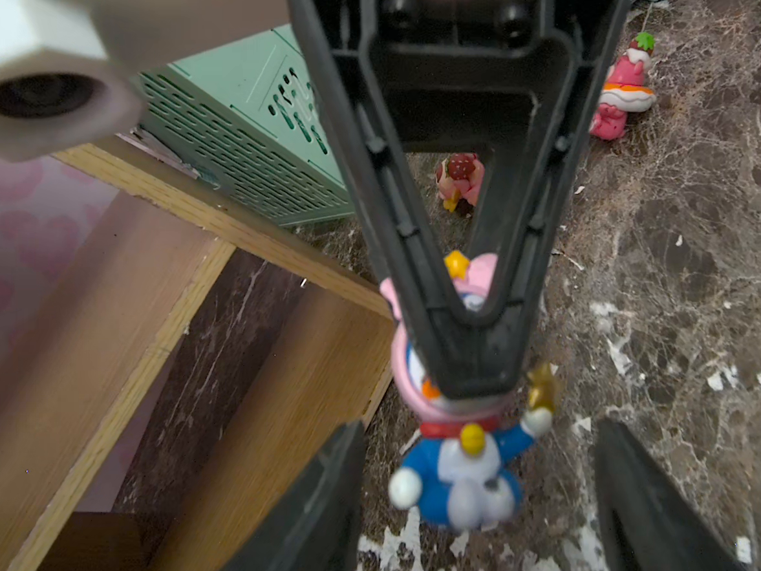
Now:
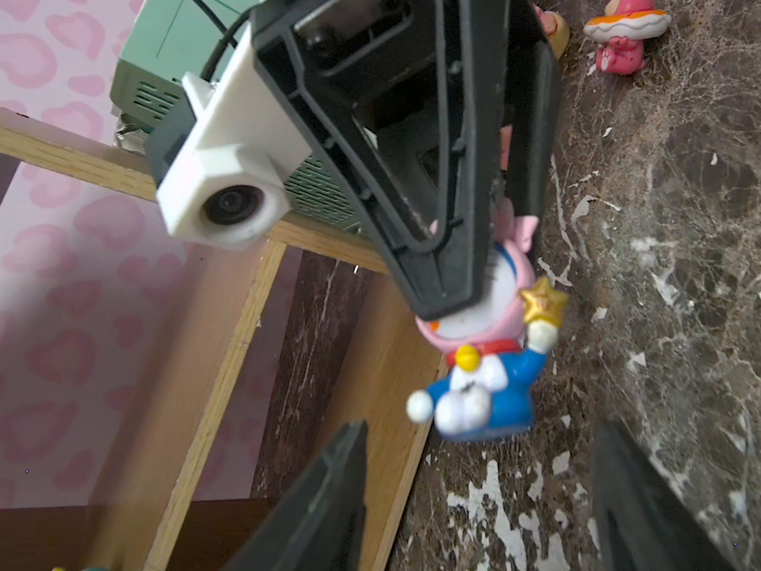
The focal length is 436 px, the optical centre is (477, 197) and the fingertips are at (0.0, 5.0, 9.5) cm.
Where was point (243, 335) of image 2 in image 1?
[165, 341]
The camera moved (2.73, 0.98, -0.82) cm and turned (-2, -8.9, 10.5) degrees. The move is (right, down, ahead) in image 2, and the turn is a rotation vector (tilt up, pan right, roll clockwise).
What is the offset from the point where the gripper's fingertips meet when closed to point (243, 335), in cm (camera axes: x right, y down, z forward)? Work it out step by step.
In image 1: (165, 341)
Lens distortion: small
Corrected for the turn = (165, 341) rotated by (2, 8.9, -10.5) degrees = (286, 356)
Disparity in x = 286 − 243 = 43 px
Pixels from centre = 286 − 477 = -191 px
Depth = (focal length × move right − pixels from centre × move ahead) / disparity = (436 × 2.73 − (-191) × (-0.82)) / 43 = (1190.28 − 156.62) / 43 = 1033.66 / 43 = 24.0 cm
Right of the camera ≈ -12.9 cm
Down from the camera ≈ 7.1 cm
Offset = (right, down, depth) − fingertips = (-12.9, 7.1, 24.0) − (0.0, 5.0, 9.5) = (-12.9, 2.1, 14.5) cm
Between the fingers? no
